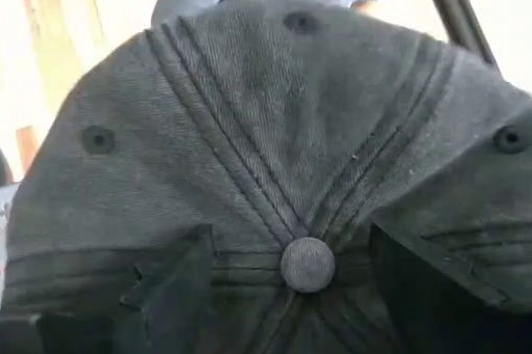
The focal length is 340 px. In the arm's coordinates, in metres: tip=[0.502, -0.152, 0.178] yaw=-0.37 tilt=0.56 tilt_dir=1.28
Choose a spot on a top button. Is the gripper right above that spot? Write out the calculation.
Top button: at (308, 263)
Where the gripper would land: (296, 235)
Gap right in the picture ≈ 0.004 m
Gap up in the picture ≈ -0.009 m
Picture right, in the arm's axes = (cos(yaw), sin(yaw)) = (cos(-0.37), sin(-0.37)) = (0.932, -0.362)
Picture up, in the arm's axes = (-sin(yaw), cos(yaw)) = (0.362, 0.932)
Move = gap right · picture right + gap up · picture up = 0.004 · (0.932, -0.362) + (-0.009) · (0.362, 0.932) = (0.000, -0.010) m
Target = tip + move = (0.502, -0.152) + (0.000, -0.010) = (0.502, -0.162) m
Length of the move = √(0.000² + (-0.010)²) = 0.010 m
Lined up (within 0.02 m)? 0.010 < 0.02, so yes
